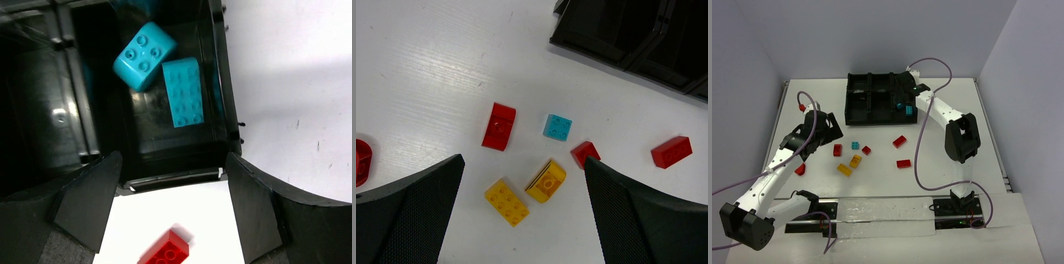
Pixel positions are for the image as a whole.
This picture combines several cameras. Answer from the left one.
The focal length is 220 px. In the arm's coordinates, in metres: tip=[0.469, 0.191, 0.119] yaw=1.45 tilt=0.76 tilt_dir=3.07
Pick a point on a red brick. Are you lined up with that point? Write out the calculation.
Red brick: pixel (165, 252)
Spot straight below the gripper: (180, 137)
Offset right in the image ≈ -0.018 m
Offset up in the image ≈ -0.135 m
Image right, in the arm's axes = (cos(yaw), sin(yaw)) = (cos(1.45), sin(1.45)) = (0.121, 0.993)
Image up, in the arm's axes = (-sin(yaw), cos(yaw)) = (-0.993, 0.121)
Move = offset right * image right + offset up * image up = -0.018 * (0.121, 0.993) + (-0.135) * (-0.993, 0.121) = (0.132, -0.034) m
Goal = tip + move = (0.469, 0.191) + (0.132, -0.034) = (0.601, 0.157) m
Length of the move = sqrt(0.132^2 + (-0.034)^2) = 0.136 m
Lined up (within 0.02 m)? 0.136 >= 0.02, so no
